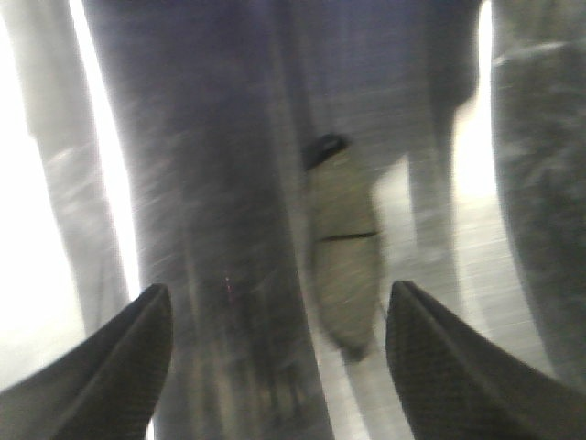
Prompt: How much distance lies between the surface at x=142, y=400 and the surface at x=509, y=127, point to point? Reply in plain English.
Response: Measured in 3D, the distance from the surface at x=142, y=400 to the surface at x=509, y=127 is 10.4 inches.

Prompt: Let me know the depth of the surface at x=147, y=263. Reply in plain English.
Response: In camera coordinates, the surface at x=147, y=263 has a depth of 9.5 inches.

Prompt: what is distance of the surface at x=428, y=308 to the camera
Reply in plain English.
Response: The camera is separated from the surface at x=428, y=308 by 4.0 inches.

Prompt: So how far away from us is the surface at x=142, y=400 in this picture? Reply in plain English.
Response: The surface at x=142, y=400 has a depth from the camera of 3.8 inches.

